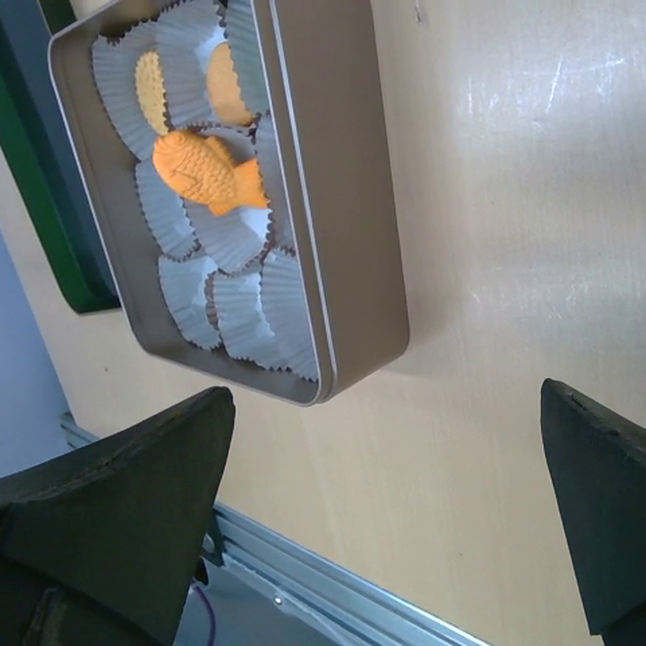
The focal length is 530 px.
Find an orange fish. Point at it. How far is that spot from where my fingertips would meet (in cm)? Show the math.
Where the fingertips would meet: pixel (385, 395), depth ≈ 14.9 cm
Orange fish: pixel (195, 164), depth ≈ 26.9 cm
Ahead = object depth − fingertip depth = 26.9 − 14.9 = 12.0 cm
Right of the fingertips ≈ -10.0 cm
Down from the fingertips ≈ -10.2 cm
Straight-line distance = √(ahead² + right² + down²) = √(12.0² + (-10.0)² + (-10.2)²) = 18.7 cm
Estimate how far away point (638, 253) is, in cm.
18.4
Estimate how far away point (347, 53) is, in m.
0.21
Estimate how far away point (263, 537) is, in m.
0.46
